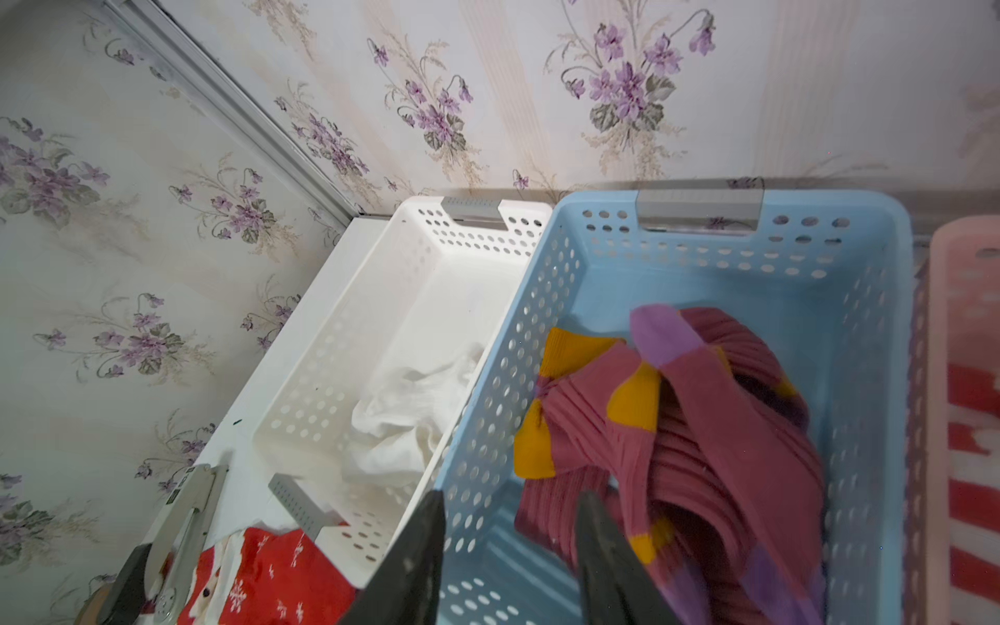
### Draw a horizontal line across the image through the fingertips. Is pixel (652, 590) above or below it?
below

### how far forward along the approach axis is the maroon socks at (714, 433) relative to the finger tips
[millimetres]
73

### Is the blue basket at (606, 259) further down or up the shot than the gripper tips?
up

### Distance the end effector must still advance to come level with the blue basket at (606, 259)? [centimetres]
25.9

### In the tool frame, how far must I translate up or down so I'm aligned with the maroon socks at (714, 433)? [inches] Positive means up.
-1.8

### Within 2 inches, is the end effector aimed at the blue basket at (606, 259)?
nope

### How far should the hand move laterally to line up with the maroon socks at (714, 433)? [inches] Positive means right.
4.2

